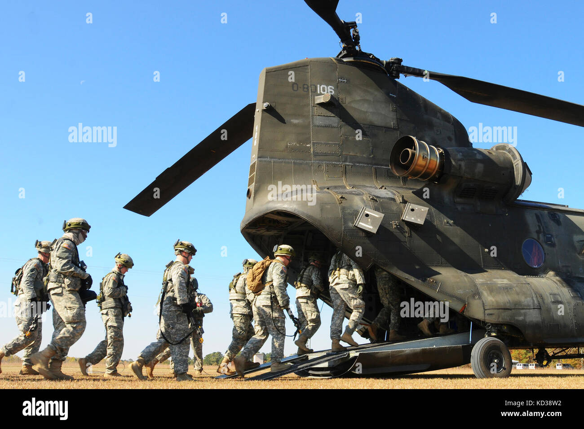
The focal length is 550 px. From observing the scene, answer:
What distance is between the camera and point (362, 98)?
1062 centimetres

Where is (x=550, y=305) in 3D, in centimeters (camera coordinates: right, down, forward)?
(456, 160, 970)

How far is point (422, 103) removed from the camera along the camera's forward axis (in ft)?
37.1

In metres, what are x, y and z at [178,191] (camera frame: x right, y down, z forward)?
(-2.34, -0.47, 11.30)

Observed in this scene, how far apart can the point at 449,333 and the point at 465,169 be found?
299 centimetres

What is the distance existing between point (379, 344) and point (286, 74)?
522 cm

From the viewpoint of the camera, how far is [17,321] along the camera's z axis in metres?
9.45

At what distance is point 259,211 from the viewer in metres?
9.64

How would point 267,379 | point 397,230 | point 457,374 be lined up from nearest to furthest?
point 267,379, point 397,230, point 457,374

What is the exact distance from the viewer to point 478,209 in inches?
418

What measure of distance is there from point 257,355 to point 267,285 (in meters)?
3.73

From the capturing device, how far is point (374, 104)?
10.7 metres

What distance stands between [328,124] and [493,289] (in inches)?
164

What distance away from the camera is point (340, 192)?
9.68 meters

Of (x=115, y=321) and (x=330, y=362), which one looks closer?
(x=330, y=362)

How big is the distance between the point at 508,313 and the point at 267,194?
4588 mm

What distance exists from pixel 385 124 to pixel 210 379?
5.71 m

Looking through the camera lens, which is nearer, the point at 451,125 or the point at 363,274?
the point at 363,274

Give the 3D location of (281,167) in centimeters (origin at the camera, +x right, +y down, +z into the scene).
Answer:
(-18, -86, 1002)

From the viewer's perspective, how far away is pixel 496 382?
7.97 meters

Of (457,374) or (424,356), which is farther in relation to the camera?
(457,374)

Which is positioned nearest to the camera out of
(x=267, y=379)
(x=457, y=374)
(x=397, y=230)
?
(x=267, y=379)

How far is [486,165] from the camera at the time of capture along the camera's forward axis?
34.0 ft
